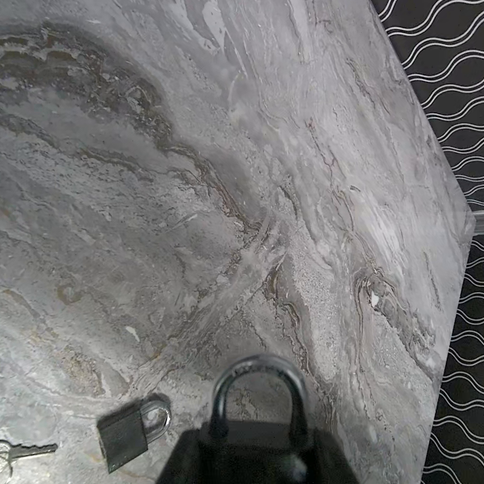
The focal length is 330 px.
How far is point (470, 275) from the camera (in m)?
0.728
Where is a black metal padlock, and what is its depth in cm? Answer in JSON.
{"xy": [256, 458], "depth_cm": 8.1}
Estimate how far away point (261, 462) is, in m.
0.080
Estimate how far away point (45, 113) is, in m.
0.201
